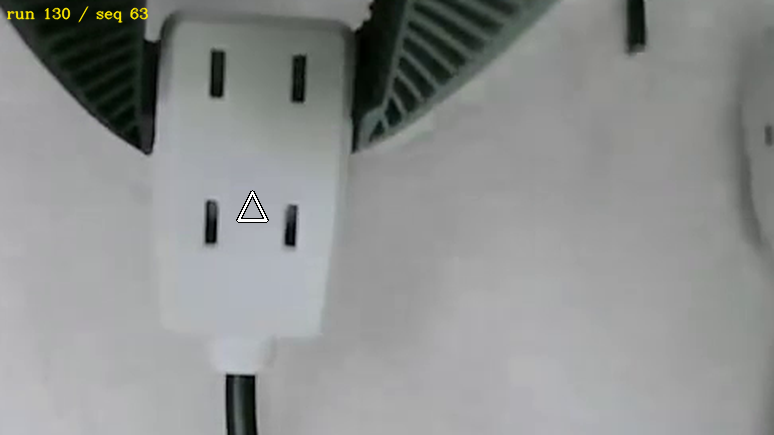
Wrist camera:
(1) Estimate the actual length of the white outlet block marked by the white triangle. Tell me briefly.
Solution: 0.058 meters, roughly.
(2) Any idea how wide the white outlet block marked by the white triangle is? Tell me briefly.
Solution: Best guess: 0.030 meters.
